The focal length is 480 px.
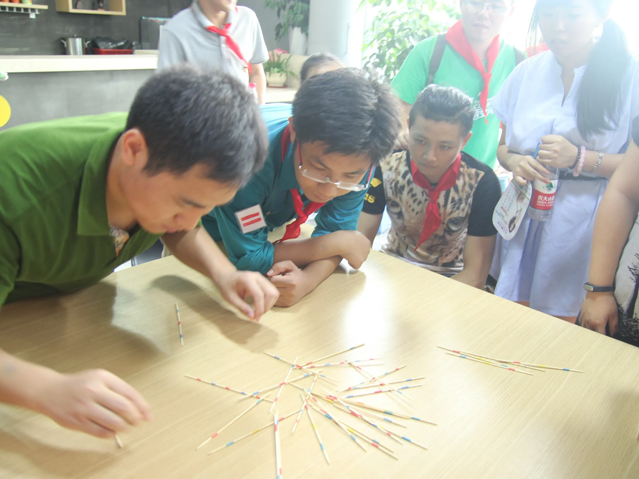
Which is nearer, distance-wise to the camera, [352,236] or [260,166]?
[260,166]

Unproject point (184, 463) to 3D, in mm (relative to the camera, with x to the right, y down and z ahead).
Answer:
(-212, 351, 760)

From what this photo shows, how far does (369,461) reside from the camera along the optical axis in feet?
2.63

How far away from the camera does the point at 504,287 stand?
191 centimetres

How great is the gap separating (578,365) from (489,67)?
1.63m

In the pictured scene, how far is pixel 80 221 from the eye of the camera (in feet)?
3.08

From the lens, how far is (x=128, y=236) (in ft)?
3.63

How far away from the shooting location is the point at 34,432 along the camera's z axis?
0.78 m

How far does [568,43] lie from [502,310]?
1.05 meters

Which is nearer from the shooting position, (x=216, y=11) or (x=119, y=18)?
(x=216, y=11)

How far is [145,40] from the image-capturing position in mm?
5435

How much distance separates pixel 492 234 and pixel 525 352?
0.84 metres

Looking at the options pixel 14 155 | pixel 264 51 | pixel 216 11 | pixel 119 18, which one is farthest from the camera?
pixel 119 18

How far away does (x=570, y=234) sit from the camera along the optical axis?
1.79m

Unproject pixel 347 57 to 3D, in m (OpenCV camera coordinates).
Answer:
(0.26, -1.70, 4.50)

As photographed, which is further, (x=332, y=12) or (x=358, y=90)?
(x=332, y=12)

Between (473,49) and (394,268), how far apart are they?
132cm

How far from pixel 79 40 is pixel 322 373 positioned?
5.16 metres

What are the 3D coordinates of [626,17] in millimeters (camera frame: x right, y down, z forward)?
(1787, -1293, 2782)

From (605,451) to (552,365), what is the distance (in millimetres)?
244

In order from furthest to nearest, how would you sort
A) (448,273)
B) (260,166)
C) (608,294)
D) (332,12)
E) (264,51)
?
(332,12) → (264,51) → (448,273) → (608,294) → (260,166)

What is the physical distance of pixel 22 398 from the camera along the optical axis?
2.43 feet

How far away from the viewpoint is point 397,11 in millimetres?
3862
